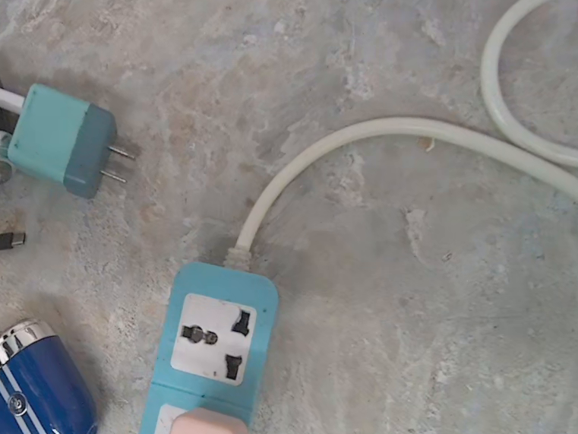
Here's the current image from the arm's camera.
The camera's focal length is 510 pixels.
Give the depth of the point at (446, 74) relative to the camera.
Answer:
294 mm
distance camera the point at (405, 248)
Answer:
272 mm
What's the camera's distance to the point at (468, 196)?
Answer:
278 mm
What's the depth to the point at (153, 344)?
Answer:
257 mm
